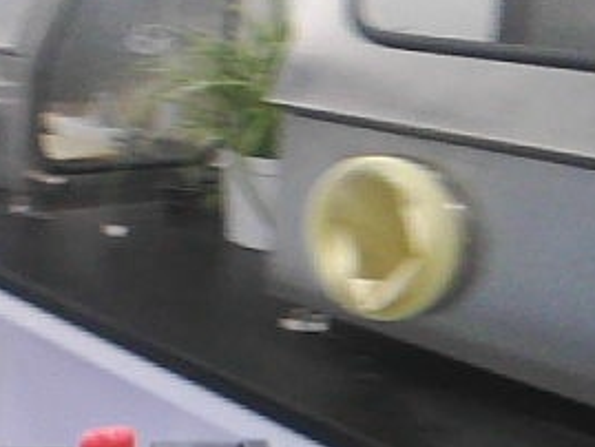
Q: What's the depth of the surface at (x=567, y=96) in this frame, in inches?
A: 35.5
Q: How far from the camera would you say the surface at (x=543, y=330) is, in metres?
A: 0.944
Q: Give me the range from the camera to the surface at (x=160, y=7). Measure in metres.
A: 1.642
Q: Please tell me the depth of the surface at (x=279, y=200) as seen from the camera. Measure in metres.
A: 1.113
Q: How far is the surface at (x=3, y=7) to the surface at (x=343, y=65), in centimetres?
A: 63.8
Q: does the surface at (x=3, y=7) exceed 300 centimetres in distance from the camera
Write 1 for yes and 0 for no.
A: 0
